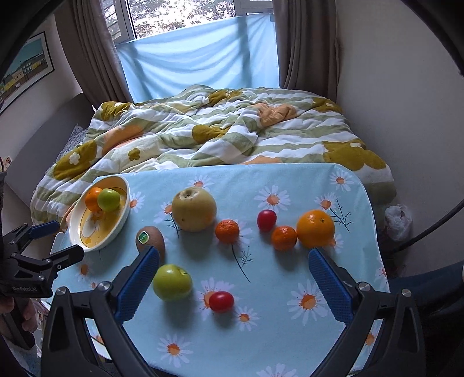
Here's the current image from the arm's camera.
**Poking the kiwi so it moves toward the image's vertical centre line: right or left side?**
left

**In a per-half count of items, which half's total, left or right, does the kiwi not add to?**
right

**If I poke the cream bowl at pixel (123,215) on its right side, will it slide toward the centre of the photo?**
no

